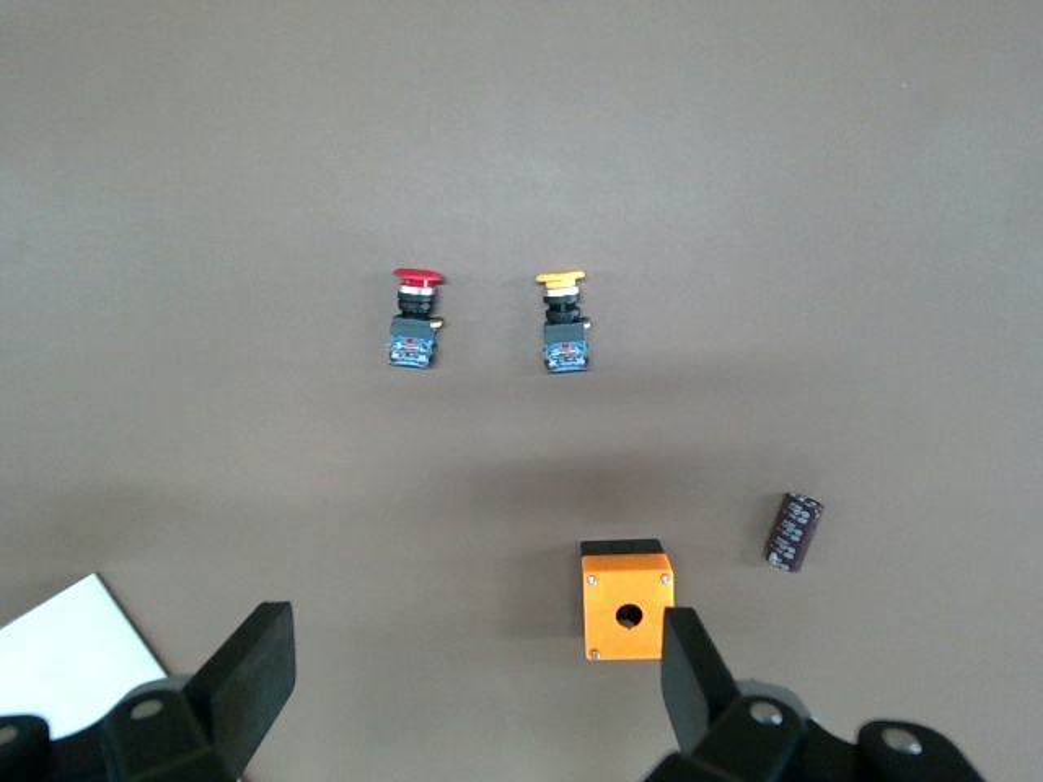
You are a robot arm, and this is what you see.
Of the dark cylindrical capacitor and the orange cube near [628, 600], the smaller one in real life is the dark cylindrical capacitor.
With respect to the yellow-capped button near [563, 321], the dark cylindrical capacitor is positioned to the right in the frame.
The side of the image the orange cube near [628, 600] must move toward to reach the red-capped button near [416, 318] is the left.
